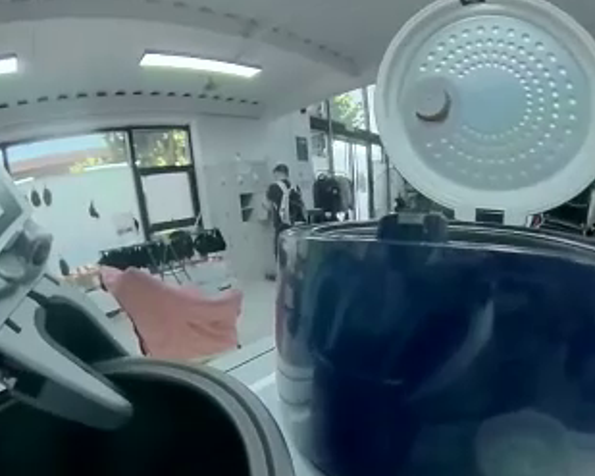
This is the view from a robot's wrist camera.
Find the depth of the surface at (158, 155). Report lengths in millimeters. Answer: About 4049 mm
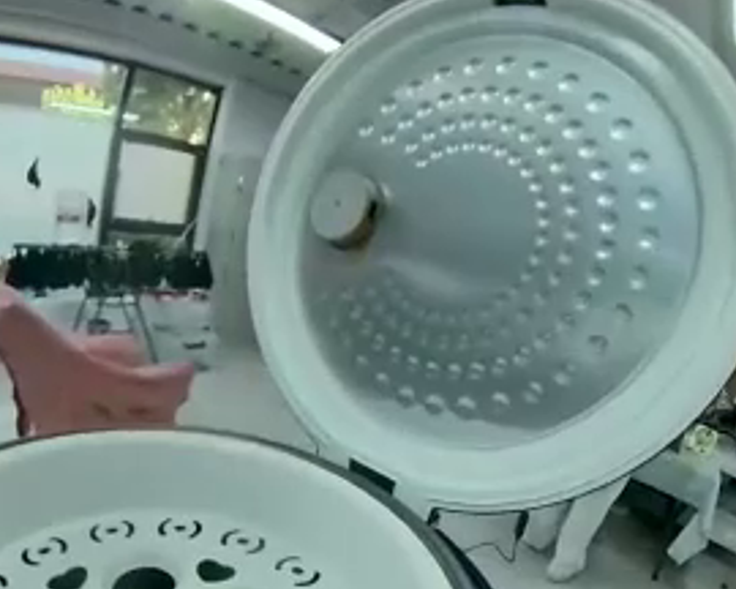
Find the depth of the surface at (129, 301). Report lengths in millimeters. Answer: About 2998 mm
